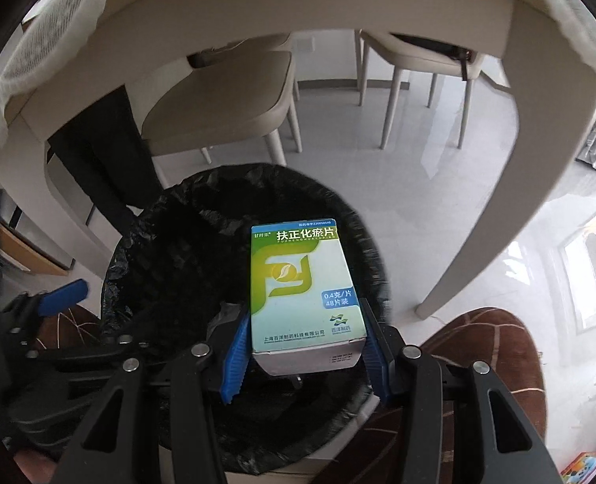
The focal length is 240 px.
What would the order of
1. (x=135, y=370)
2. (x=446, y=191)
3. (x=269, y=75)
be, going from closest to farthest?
(x=135, y=370) < (x=269, y=75) < (x=446, y=191)

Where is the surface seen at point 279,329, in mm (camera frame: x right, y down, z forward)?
(-8, 36, 95)

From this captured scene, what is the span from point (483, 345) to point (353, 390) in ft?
0.382

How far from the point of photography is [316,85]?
1.235 m

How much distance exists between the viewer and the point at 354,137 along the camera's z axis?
99.4cm

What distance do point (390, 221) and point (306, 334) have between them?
0.773m

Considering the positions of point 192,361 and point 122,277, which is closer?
point 192,361

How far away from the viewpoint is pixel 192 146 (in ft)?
1.501

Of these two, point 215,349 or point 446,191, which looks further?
point 446,191

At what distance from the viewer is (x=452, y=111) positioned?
3.447ft

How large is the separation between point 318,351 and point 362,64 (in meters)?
1.267

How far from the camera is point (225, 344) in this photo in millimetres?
80

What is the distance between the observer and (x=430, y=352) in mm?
181

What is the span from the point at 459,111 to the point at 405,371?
156.8 cm

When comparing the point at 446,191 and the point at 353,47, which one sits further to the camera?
the point at 353,47

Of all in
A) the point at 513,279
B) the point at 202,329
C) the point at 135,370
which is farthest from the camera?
the point at 513,279

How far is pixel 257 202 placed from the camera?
251mm

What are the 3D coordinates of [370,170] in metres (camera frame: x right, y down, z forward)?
(0.283, -0.281, 0.898)

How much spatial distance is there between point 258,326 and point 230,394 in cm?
3.4

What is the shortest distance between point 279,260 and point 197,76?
75.6 centimetres

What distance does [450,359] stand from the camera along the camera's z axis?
0.505ft

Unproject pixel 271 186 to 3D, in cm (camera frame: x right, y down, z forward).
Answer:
(-2.6, -5.3, 23.0)

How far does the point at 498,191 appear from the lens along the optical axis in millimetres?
211
